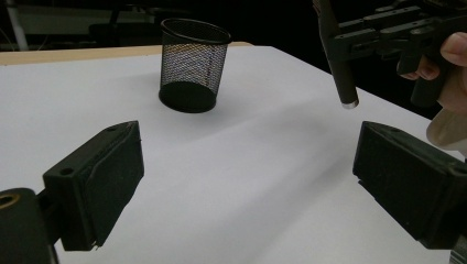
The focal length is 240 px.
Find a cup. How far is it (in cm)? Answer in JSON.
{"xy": [193, 66], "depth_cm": 28.4}
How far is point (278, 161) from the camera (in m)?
0.283
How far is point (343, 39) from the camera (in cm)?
21.7
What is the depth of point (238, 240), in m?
0.191
